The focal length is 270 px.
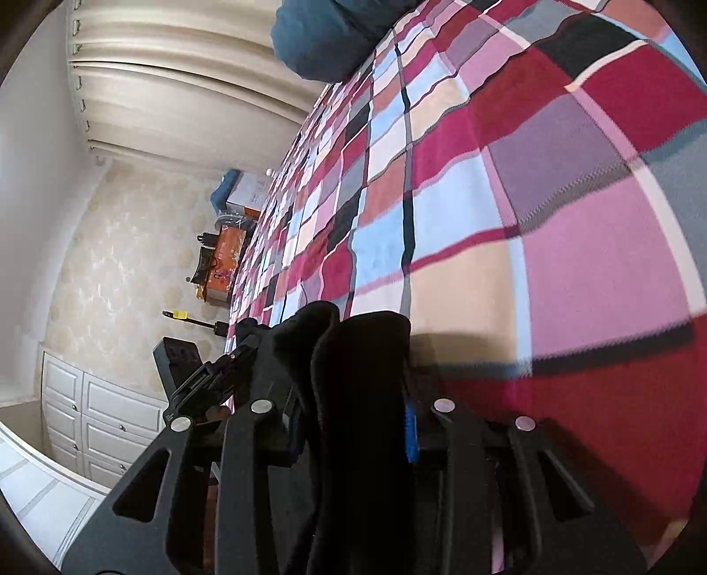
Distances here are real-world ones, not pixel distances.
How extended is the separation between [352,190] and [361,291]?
126 millimetres

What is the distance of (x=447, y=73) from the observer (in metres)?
0.17

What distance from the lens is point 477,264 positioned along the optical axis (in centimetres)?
10.9

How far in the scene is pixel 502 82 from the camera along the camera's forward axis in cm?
11.0

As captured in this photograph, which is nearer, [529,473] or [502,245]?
[529,473]

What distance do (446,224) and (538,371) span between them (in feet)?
0.29

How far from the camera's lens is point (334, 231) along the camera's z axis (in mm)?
277

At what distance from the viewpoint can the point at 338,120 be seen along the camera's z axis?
1.414 ft

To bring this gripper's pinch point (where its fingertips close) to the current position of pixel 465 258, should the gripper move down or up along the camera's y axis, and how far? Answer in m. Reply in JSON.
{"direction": "up", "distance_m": 0.049}

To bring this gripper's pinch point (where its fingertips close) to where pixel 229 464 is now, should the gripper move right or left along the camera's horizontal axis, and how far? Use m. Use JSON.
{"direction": "left", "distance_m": 0.031}

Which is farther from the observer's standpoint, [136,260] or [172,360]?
[136,260]

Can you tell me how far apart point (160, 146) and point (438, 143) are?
2.23 metres

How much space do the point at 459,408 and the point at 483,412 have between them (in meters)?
0.02

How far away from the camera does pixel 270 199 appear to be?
3.521ft

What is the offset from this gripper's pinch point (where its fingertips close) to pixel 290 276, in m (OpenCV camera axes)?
(-0.093, -0.052, 0.255)

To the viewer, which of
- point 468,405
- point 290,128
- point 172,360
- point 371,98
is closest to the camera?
point 468,405

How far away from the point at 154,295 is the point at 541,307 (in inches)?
95.47

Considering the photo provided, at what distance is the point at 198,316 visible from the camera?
1.97 metres

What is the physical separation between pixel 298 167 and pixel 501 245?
2.142ft

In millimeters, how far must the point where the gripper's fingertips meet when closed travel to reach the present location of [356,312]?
61

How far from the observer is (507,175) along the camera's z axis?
0.336 ft

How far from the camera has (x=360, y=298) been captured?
0.19m

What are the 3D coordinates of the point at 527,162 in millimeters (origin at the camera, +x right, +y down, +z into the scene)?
(75, -54, 92)

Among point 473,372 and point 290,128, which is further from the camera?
point 290,128

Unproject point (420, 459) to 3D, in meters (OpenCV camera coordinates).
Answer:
(0.017, 0.046, 0.061)

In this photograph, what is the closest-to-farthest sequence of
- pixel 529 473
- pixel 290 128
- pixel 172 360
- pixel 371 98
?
pixel 529 473, pixel 172 360, pixel 371 98, pixel 290 128

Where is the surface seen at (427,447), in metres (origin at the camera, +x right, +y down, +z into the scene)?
(0.019, 0.043, 0.062)
